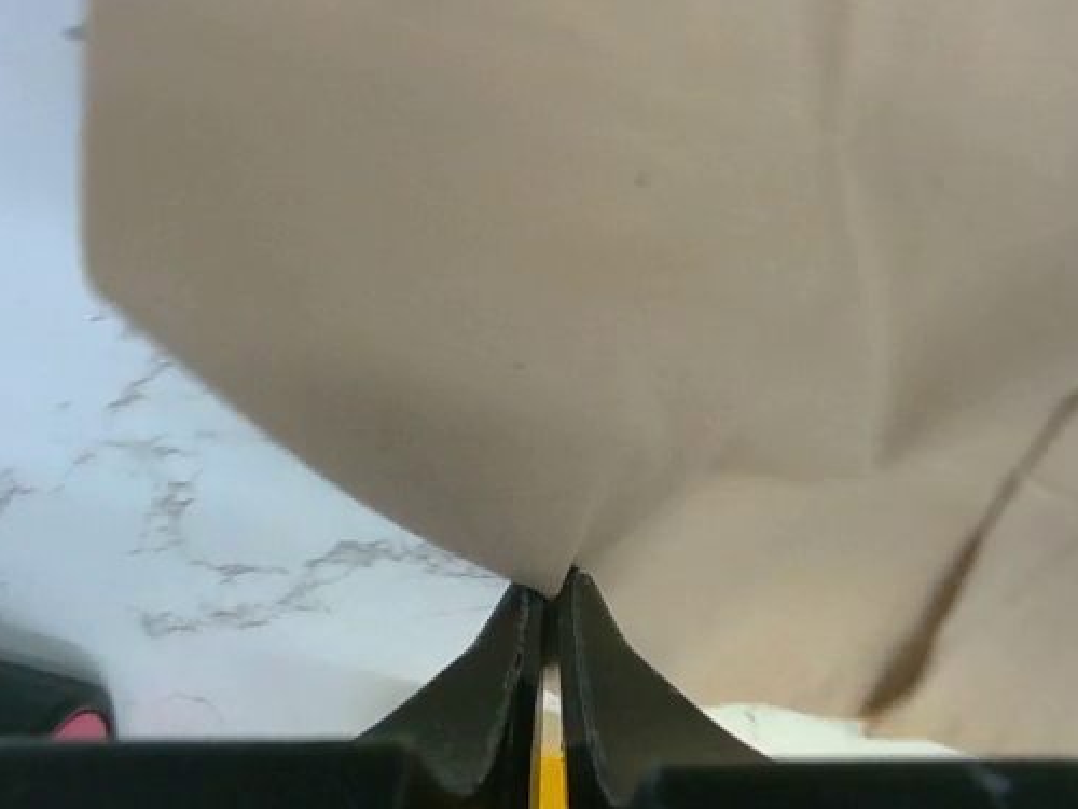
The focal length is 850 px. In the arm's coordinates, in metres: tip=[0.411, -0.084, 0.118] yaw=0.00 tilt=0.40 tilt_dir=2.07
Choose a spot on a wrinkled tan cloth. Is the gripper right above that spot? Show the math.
Wrinkled tan cloth: pixel (755, 292)
Spot straight below the gripper: (627, 365)
Error right in the picture: about 0.033 m
Error up in the picture: about 0.023 m
Picture right, in the arm's axes = (cos(yaw), sin(yaw)) = (cos(0.00), sin(0.00)) = (1.000, 0.000)
Picture up, in the arm's axes = (-sin(yaw), cos(yaw)) = (0.000, 1.000)
Move = error right * picture right + error up * picture up = 0.033 * (1.000, 0.000) + 0.023 * (0.000, 1.000) = (0.033, 0.023) m
New position = tip + move = (0.411, -0.084) + (0.033, 0.023) = (0.444, -0.061) m
Distance to move = sqrt(0.033^2 + 0.023^2) = 0.040 m
Lined up (within 0.02 m)? 0.040 >= 0.02, so no
